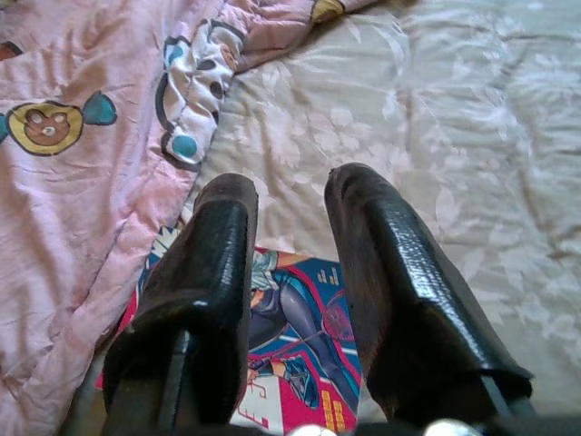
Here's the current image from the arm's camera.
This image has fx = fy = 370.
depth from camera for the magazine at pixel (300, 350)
Its depth is about 0.294 metres.
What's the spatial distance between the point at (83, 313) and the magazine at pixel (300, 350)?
My estimate is 0.185 metres.
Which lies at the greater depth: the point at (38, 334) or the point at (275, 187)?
The point at (275, 187) lies farther out.
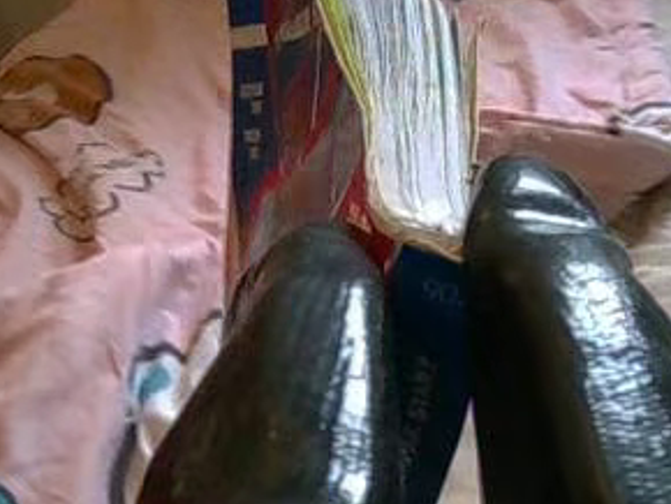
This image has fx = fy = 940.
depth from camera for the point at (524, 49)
Its depth is about 0.923 metres.
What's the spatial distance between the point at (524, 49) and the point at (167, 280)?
My estimate is 0.499 metres.
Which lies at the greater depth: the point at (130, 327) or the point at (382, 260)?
The point at (130, 327) lies farther out.
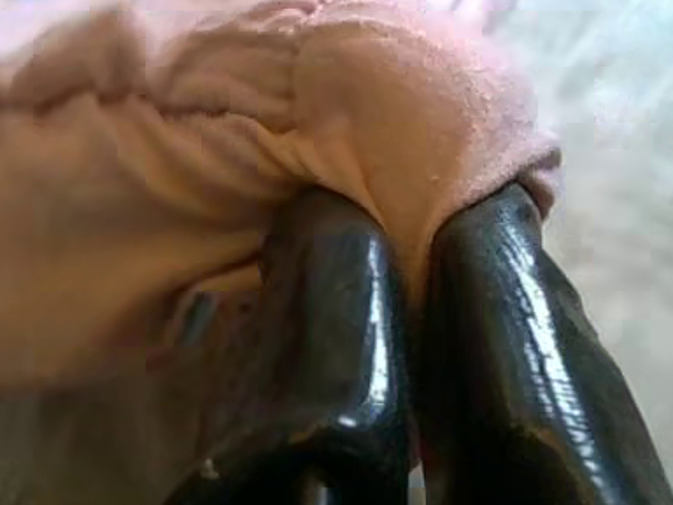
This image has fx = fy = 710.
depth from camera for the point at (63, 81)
Its depth is about 0.109 metres.
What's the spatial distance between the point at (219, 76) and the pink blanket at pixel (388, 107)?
My estimate is 0.028 metres.
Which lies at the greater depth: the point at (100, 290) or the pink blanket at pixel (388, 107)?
The point at (100, 290) lies farther out.
